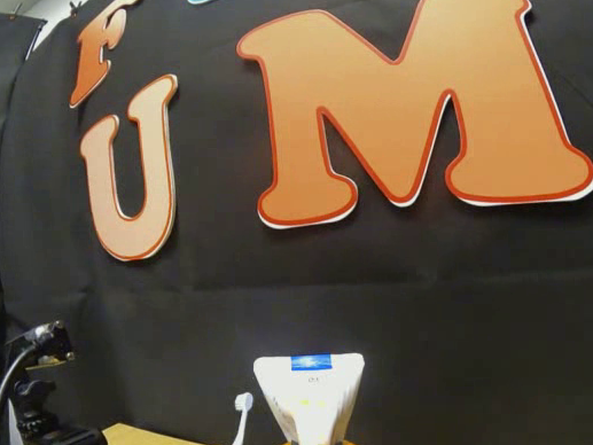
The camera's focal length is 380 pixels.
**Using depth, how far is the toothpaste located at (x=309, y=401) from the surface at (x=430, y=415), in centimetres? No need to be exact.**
28

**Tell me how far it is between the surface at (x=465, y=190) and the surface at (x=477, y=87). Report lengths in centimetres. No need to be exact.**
12

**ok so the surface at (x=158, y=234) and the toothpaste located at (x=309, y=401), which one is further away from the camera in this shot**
surface at (x=158, y=234)

